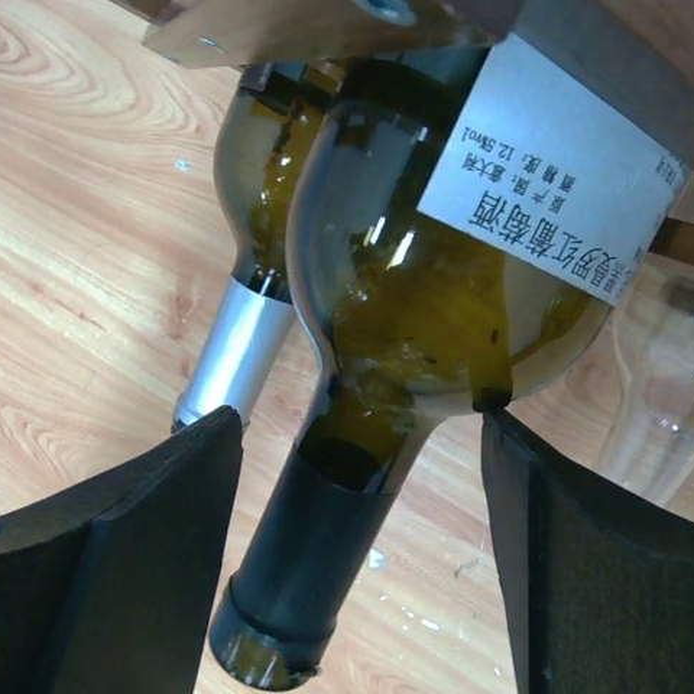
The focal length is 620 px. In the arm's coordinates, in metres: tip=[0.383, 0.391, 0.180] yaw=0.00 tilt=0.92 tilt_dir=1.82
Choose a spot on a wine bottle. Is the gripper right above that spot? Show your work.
Wine bottle: at (285, 90)
Where the gripper would land: (359, 424)
Error right in the image ≈ -0.042 m
Error up in the image ≈ 0.103 m
Image right, in the arm's axes = (cos(yaw), sin(yaw)) = (cos(0.00), sin(0.00)) = (1.000, 0.000)
Image up, in the arm's axes = (-sin(yaw), cos(yaw)) = (0.000, 1.000)
Move = error right * image right + error up * image up = -0.042 * (1.000, 0.000) + 0.103 * (0.000, 1.000) = (-0.042, 0.103) m
Target = tip + move = (0.383, 0.391) + (-0.042, 0.103) = (0.341, 0.494) m
Length of the move = sqrt((-0.042)^2 + 0.103^2) = 0.111 m
Lined up (within 0.02 m)? 0.111 >= 0.02, so no
